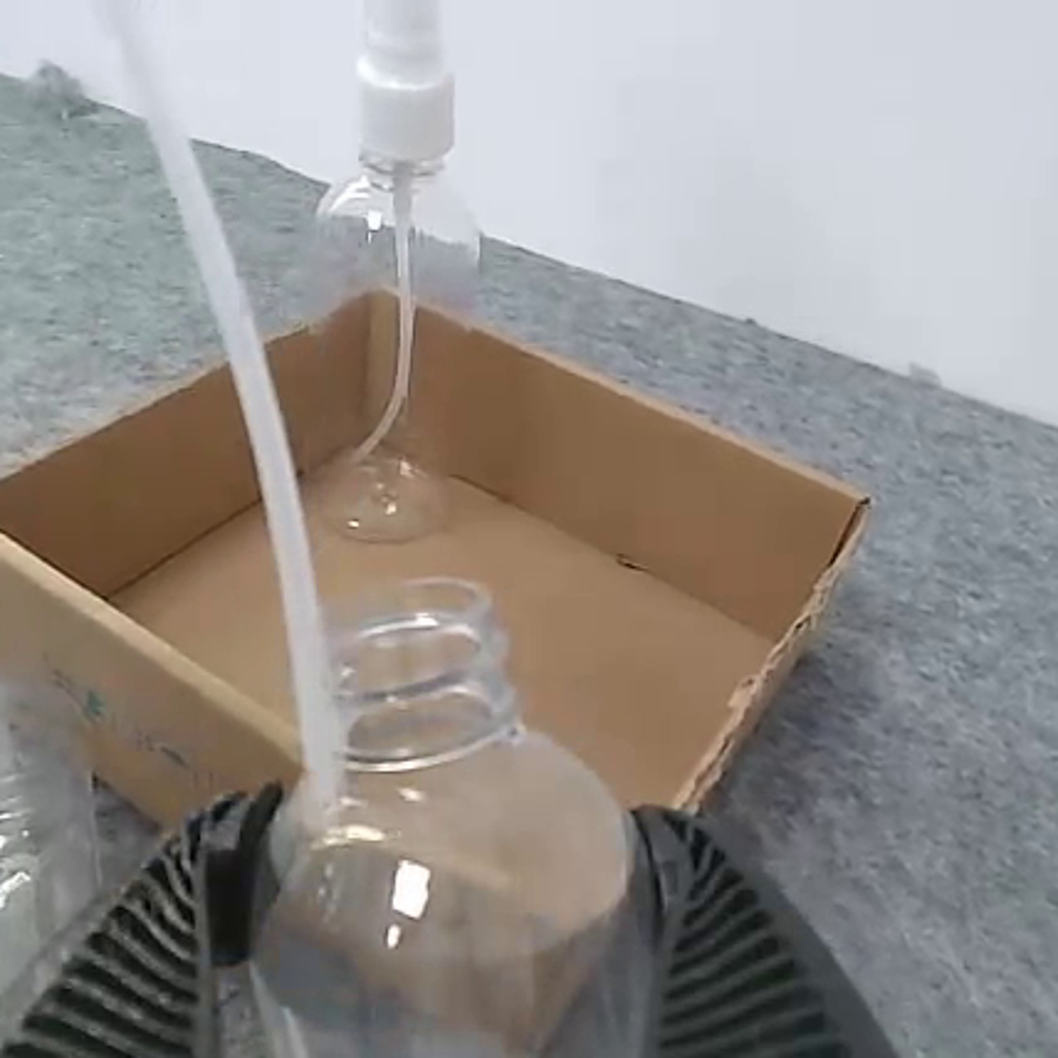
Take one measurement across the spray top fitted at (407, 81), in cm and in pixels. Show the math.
True size: about 2.0 cm
Opposite edges: (359, 81), (451, 81)
Apparent size = 451 - 359 = 92 px
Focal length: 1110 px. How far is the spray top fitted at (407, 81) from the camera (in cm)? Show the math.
Depth = focal length * true size / apparent size = 1110 * 2.0 / 92 = 24.1 cm
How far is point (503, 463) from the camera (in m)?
0.332
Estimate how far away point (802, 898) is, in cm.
25.2
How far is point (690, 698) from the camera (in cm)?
29.0
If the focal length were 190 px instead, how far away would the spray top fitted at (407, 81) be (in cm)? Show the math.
Depth = focal length * true size / apparent size = 190 * 2.0 / 92 = 4.1 cm
